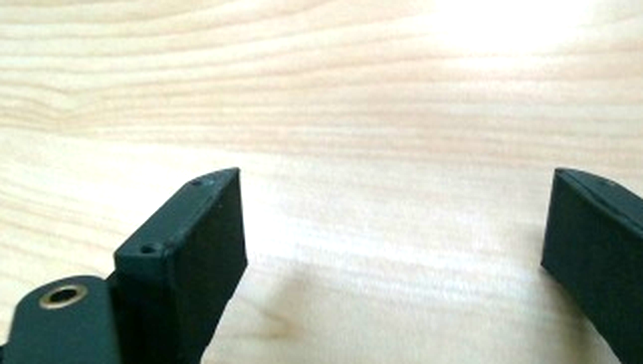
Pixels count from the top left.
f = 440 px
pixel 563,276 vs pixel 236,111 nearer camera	pixel 563,276
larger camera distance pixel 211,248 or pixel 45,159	pixel 45,159
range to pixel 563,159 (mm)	112
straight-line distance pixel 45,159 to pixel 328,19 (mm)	110
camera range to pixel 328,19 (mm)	160
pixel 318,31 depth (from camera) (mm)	158
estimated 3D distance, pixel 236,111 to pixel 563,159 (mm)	102
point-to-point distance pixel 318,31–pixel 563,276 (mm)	115
